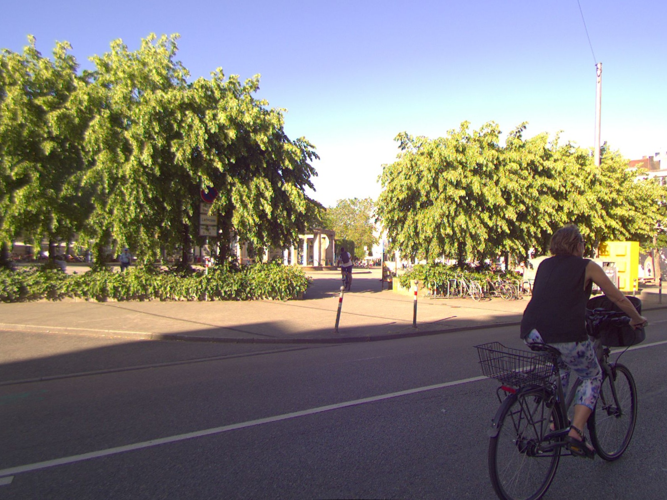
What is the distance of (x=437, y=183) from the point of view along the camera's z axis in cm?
1536

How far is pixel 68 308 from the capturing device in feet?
35.7

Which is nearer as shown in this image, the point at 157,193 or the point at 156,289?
the point at 157,193

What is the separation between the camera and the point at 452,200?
15737mm

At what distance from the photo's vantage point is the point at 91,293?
1322 centimetres

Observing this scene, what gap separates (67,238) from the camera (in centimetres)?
1329

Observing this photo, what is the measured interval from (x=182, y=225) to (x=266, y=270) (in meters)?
3.24

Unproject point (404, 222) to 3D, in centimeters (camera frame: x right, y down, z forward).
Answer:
(284, -106, 1623)

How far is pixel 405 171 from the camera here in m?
16.4

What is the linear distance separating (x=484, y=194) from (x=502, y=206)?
0.93 metres

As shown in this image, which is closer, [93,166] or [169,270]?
[93,166]

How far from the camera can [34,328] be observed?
8.78 metres

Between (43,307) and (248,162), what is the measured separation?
679 cm

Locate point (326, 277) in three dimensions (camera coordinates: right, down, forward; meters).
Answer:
(-0.36, 1.56, 24.07)

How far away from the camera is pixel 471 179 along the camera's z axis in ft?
51.6

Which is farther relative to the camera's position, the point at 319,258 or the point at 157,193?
the point at 319,258

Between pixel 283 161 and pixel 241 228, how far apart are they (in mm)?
2606

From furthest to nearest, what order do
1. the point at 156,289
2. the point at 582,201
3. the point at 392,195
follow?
1. the point at 582,201
2. the point at 392,195
3. the point at 156,289

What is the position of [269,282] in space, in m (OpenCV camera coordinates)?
(-2.16, 1.06, 14.05)

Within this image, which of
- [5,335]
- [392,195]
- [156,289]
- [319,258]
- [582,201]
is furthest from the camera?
[319,258]

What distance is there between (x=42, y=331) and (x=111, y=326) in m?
1.32

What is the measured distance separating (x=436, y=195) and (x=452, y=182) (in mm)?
996

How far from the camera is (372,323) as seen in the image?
382 inches
